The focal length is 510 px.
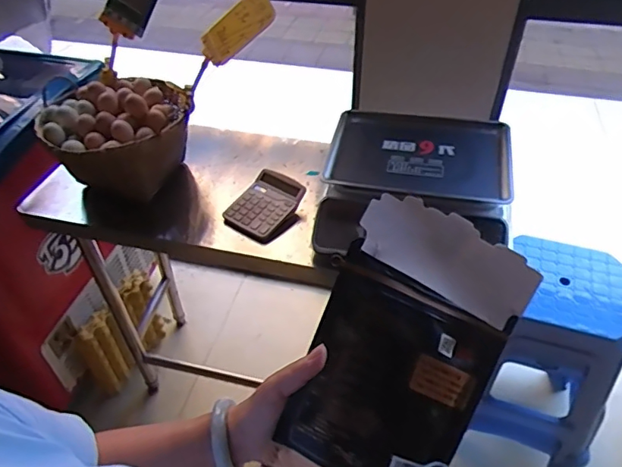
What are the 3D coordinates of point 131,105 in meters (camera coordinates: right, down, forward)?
(-0.375, -0.267, 1.056)

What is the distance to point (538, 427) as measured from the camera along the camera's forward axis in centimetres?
126.7

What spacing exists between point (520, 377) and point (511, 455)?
275 mm

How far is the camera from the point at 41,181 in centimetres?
112.6

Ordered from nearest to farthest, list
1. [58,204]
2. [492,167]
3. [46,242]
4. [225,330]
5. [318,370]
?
[318,370], [492,167], [58,204], [46,242], [225,330]

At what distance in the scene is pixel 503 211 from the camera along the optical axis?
0.890 meters

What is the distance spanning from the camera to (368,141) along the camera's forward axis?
3.355 ft

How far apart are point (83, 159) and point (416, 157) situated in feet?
2.081

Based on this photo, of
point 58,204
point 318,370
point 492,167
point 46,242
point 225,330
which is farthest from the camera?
point 225,330

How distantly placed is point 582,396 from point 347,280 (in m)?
1.020

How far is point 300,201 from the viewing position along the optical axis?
103.0cm

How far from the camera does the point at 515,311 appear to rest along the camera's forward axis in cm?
43.9

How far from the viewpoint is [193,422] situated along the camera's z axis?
1.515 feet

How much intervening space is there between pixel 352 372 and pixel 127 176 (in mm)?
760

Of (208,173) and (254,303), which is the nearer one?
(208,173)

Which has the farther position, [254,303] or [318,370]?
[254,303]

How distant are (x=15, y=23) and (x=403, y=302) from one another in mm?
1711

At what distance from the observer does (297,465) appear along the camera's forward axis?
417mm

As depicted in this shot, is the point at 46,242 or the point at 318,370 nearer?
the point at 318,370

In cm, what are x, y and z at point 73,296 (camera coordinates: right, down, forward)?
(-65.8, 17.6, 140.4)

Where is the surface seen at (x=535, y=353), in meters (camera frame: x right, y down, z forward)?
(0.514, 0.275, 1.156)

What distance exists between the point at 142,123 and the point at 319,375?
31.76 inches

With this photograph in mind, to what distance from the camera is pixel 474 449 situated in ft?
4.418
